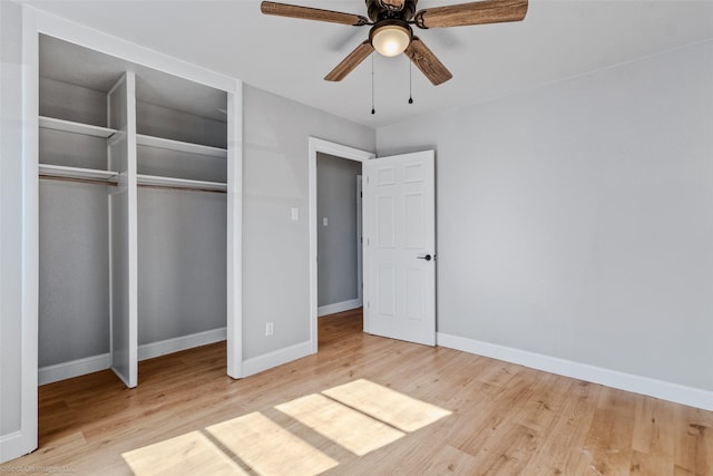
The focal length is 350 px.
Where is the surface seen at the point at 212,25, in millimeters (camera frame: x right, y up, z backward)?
(-916, 1350, -2250)

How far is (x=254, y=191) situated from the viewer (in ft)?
10.4

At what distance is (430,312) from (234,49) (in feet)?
9.99

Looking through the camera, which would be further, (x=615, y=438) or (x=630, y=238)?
(x=630, y=238)

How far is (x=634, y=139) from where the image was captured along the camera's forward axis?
2.76m

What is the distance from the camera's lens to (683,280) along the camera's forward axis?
2572 millimetres

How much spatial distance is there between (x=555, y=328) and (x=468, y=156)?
1832 millimetres

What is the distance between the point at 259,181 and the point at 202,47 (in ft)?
3.64

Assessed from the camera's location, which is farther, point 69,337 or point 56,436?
point 69,337

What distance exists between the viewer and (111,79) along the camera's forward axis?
2.95 m

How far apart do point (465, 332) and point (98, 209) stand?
146 inches

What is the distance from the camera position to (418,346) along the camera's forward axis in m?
3.87

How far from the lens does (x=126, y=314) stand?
2.82 m

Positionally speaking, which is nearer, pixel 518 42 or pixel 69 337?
pixel 518 42

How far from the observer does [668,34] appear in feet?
7.84

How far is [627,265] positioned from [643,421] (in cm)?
112

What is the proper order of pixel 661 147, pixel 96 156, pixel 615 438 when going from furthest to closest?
pixel 96 156 → pixel 661 147 → pixel 615 438

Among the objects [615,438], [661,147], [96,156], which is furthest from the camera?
[96,156]

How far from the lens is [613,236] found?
2852 millimetres

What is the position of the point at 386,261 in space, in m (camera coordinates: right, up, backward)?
(0.35, -0.28, -4.23)

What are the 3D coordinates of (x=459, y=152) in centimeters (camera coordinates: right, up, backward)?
(109, 91, -374)

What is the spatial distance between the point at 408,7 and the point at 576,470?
2527 mm

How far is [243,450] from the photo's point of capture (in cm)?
204
